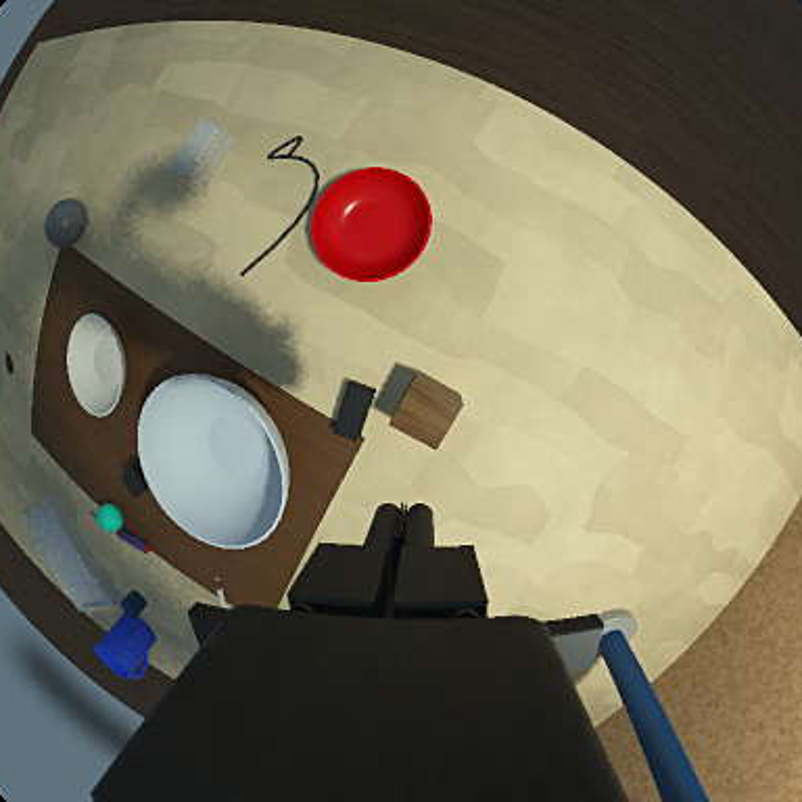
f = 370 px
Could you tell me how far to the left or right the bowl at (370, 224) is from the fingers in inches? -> 1.8 left
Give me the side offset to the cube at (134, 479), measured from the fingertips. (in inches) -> 13.9 left
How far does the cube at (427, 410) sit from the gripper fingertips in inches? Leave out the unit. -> 6.7
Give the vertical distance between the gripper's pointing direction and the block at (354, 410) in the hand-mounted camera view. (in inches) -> 1.1 up
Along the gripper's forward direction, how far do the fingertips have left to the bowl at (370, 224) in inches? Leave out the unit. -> 7.3
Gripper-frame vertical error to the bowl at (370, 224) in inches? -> 8.0 up
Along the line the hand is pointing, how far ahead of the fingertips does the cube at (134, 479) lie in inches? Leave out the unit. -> 7.9
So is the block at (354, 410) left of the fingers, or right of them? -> left
